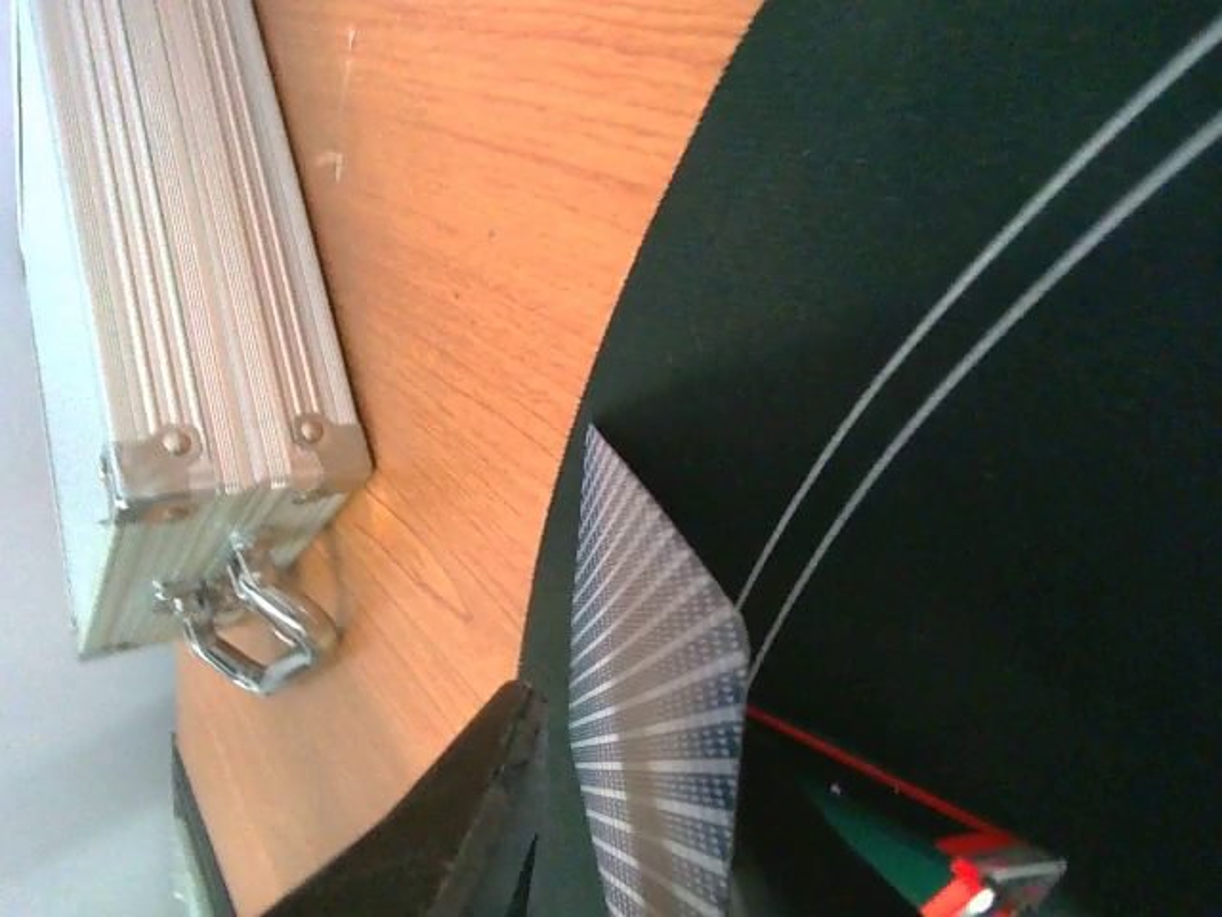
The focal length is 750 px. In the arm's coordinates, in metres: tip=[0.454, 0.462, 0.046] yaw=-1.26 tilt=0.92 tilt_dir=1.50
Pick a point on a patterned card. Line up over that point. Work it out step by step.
Patterned card: at (659, 671)
Where the gripper would land: (647, 711)
Gap right in the picture ≈ 0.000 m
Gap up in the picture ≈ 0.005 m
Picture right, in the arm's axes = (cos(yaw), sin(yaw)) = (cos(-1.26), sin(-1.26)) = (0.306, -0.952)
Picture up, in the arm's axes = (-sin(yaw), cos(yaw)) = (0.952, 0.306)
Move = gap right × picture right + gap up × picture up = 0.000 × (0.306, -0.952) + 0.005 × (0.952, 0.306) = (0.005, 0.002) m
Goal = tip + move = (0.454, 0.462) + (0.005, 0.002) = (0.459, 0.464) m
Distance to move = √(0.005² + 0.002²) = 0.005 m
Already lined up (within 0.02 m)? 0.005 < 0.02, so yes
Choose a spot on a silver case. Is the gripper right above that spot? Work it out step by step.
Silver case: at (172, 287)
Where the gripper would land: (647, 711)
Gap right in the picture ≈ -0.162 m
Gap up in the picture ≈ 0.064 m
Picture right, in the arm's axes = (cos(yaw), sin(yaw)) = (cos(-1.26), sin(-1.26)) = (0.306, -0.952)
Picture up, in the arm's axes = (-sin(yaw), cos(yaw)) = (0.952, 0.306)
Move = gap right × picture right + gap up × picture up = -0.162 × (0.306, -0.952) + 0.064 × (0.952, 0.306) = (0.011, 0.174) m
Goal = tip + move = (0.454, 0.462) + (0.011, 0.174) = (0.465, 0.636) m
Distance to move = √(0.011² + 0.174²) = 0.174 m
Lined up (within 0.02 m)? 0.174 ≥ 0.02, so no
